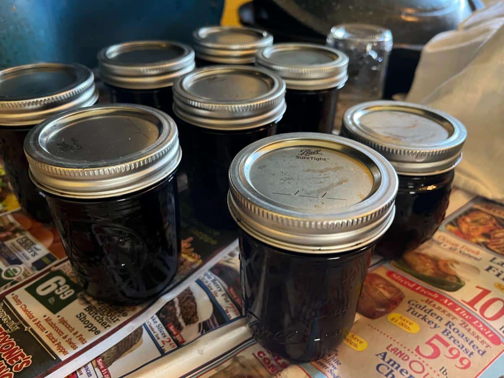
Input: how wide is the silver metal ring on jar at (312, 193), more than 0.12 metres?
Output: no
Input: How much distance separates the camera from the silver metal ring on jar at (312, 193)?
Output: 0.261 metres
